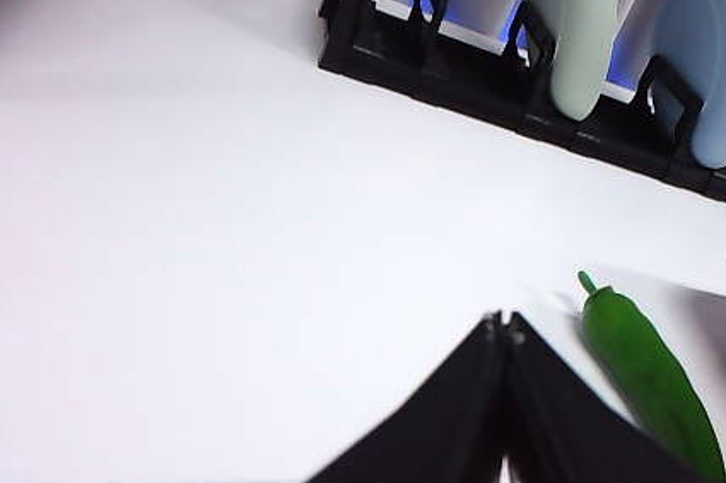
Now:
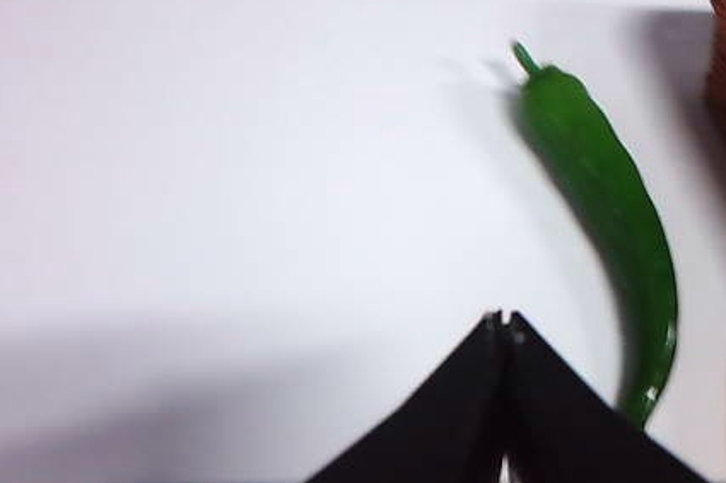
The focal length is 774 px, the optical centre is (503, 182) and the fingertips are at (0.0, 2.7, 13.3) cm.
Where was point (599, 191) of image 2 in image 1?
[653, 389]
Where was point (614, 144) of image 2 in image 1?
[665, 352]
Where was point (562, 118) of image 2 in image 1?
[620, 327]
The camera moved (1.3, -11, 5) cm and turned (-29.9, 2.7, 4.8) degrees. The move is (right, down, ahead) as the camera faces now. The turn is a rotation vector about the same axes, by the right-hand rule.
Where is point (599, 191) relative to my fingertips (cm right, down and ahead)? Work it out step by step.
Same point in image 1: (653, 389)
Lens distortion: small
With the camera's turn undone = (653, 389) rotated by (29.9, -2.7, -4.8) degrees = (615, -36)
Parallax in y = -36 - 191 = -227 px
Pixels from centre = -36 - 182 = -218 px
Depth = (focal length · move down - pixels from centre · move ahead) / parallax = (774 · (-11) - (-218) · 5) / (-227) = (-8514 - (-1090)) / (-227) = -7424 / (-227) = 32.7 cm
Right of the camera = (x - centre x) · depth / focal length = (599 - 503) · 32.7 / 774 = 4.1 cm
Down from the camera = (y - centre y) · depth / focal length = (191 - 182) · 32.7 / 774 = 0.4 cm
From the fingertips = (right, down, depth) - fingertips = (4.1, 0.4, 32.7) - (0.0, 2.7, 13.3) = (4.1, -2.3, 19.4) cm
Is that point where the fingertips would close? no
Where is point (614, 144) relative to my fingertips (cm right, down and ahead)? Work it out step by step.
Same point in image 1: (665, 352)
Lens distortion: small
With the camera's turn undone = (665, 352) rotated by (29.9, -2.7, -4.8) degrees = (627, -75)
Parallax in y = -75 - 144 = -219 px
Pixels from centre = -75 - 182 = -257 px
Depth = (focal length · move down - pixels from centre · move ahead) / parallax = (774 · (-11) - (-257) · 5) / (-219) = (-8514 - (-1285)) / (-219) = -7229 / (-219) = 33.0 cm
Right of the camera = (x - centre x) · depth / focal length = (614 - 503) · 33.0 / 774 = 4.7 cm
Down from the camera = (y - centre y) · depth / focal length = (144 - 182) · 33.0 / 774 = -1.6 cm
From the fingertips = (right, down, depth) - fingertips = (4.7, -1.6, 33.0) - (0.0, 2.7, 13.3) = (4.7, -4.3, 19.7) cm
Is that point where the fingertips would close? no
